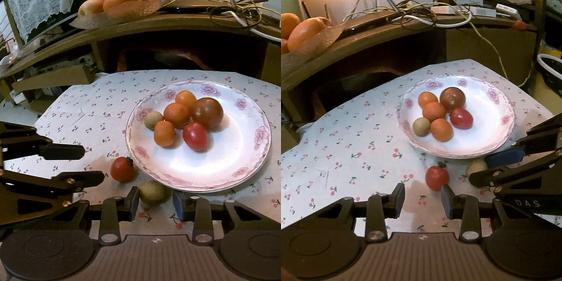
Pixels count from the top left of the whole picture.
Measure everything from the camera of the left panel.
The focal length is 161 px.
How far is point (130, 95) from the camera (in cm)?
29.8
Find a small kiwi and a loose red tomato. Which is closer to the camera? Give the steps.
Small kiwi: at (153, 120), depth ≈ 20.4 cm
Loose red tomato: at (122, 168), depth ≈ 18.0 cm
Depths: 18.0 < 20.4
Closer to the camera: loose red tomato
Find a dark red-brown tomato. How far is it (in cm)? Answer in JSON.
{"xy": [208, 112], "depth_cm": 18.2}
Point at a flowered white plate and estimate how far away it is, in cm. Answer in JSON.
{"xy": [232, 156], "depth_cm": 17.8}
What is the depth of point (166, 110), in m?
0.202
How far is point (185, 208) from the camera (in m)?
0.095
